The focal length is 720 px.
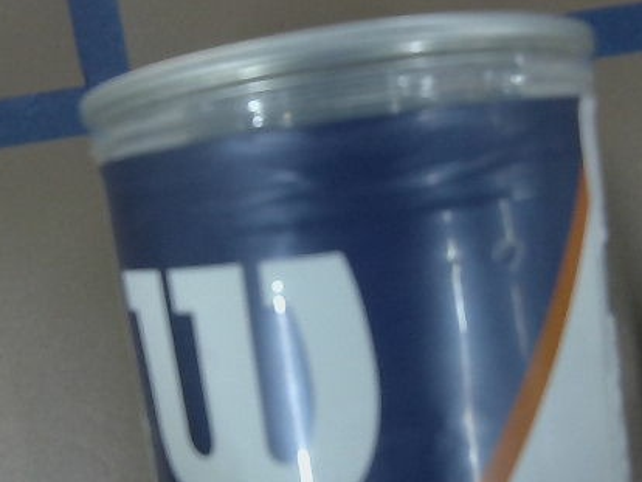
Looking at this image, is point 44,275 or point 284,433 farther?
point 44,275

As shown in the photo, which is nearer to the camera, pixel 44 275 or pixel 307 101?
pixel 307 101

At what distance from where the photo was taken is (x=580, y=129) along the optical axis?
91 mm

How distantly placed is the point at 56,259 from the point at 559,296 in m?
0.110

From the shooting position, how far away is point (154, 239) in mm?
88

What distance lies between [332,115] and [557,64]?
3.7 cm

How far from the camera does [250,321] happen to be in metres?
0.082

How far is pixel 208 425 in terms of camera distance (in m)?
0.087

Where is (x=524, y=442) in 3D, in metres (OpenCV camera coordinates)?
(0.024, 0.024, 0.083)

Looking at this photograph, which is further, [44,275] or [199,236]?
[44,275]

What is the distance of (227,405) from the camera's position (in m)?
0.085

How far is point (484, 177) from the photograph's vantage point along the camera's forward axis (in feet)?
0.265

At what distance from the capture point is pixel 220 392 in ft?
0.280

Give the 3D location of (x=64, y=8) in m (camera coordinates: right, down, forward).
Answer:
(-0.053, -0.048, 0.153)

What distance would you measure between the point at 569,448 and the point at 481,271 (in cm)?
2.5

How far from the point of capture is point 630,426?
154 millimetres

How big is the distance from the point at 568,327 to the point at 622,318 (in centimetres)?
7.5

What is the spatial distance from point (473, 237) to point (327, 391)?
0.024 m

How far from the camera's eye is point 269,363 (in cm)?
8.2

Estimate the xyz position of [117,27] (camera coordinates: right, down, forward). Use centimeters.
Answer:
(-4.2, -4.4, 15.3)

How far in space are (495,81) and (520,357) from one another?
32 mm
